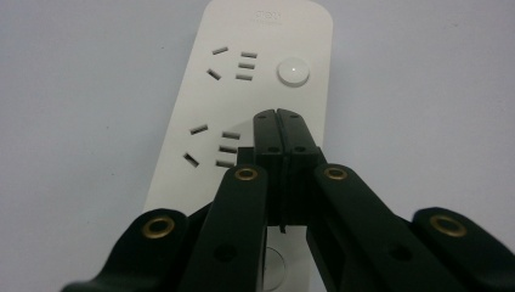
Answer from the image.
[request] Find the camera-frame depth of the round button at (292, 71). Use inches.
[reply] 4.8in
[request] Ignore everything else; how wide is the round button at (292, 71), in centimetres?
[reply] 1.4cm
